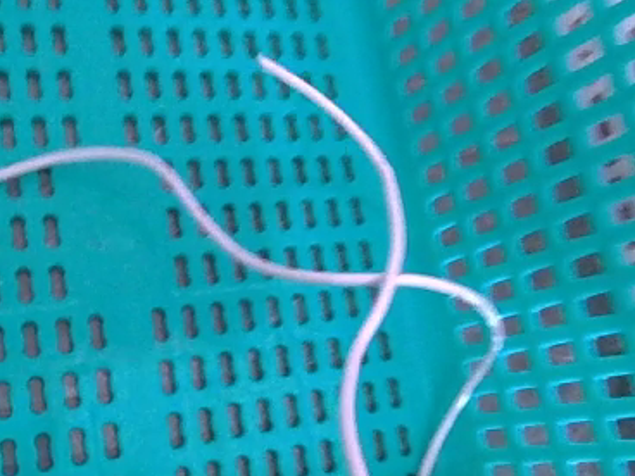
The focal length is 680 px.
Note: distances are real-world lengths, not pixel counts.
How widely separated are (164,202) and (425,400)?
0.337ft

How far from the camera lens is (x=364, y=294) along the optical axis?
22.2 centimetres

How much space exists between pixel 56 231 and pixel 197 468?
0.257 feet

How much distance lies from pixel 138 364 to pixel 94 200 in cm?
5.0

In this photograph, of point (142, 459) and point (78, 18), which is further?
point (78, 18)

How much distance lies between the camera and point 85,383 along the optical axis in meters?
0.177

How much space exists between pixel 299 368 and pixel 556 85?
0.105m

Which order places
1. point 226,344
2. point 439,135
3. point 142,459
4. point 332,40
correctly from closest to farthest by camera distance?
point 142,459 → point 226,344 → point 439,135 → point 332,40

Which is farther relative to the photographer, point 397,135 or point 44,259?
point 397,135

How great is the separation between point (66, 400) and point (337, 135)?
12.6 centimetres

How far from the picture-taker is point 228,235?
0.207 meters

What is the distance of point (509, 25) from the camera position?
0.671ft

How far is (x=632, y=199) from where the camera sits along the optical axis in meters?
0.178

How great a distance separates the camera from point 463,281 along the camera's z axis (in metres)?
0.216

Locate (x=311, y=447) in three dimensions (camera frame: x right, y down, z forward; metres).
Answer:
(-0.002, 0.062, 0.199)

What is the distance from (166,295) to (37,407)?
48 millimetres

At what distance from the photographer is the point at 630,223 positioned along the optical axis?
0.178 meters

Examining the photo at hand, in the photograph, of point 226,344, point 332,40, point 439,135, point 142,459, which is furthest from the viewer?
point 332,40

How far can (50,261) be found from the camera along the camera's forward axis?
0.182m

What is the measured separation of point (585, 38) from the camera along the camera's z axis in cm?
18.7

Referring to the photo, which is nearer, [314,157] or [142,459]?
[142,459]

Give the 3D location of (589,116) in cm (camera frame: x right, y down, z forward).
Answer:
(6.8, -3.1, 18.6)

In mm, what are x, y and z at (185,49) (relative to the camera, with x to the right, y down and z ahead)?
(-43, -61, 220)
